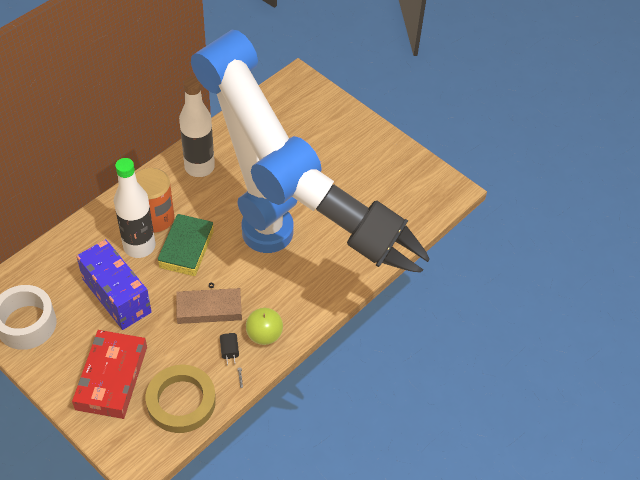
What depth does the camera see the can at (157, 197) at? 1.81 m from the camera.
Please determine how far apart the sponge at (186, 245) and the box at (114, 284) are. I get 0.17 m.
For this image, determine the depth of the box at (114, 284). About 1.73 m from the camera.
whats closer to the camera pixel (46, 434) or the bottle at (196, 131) the bottle at (196, 131)
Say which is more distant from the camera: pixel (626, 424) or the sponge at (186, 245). Pixel (626, 424) is the farther one.
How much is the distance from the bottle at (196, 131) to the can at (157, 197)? Approximately 0.15 m.
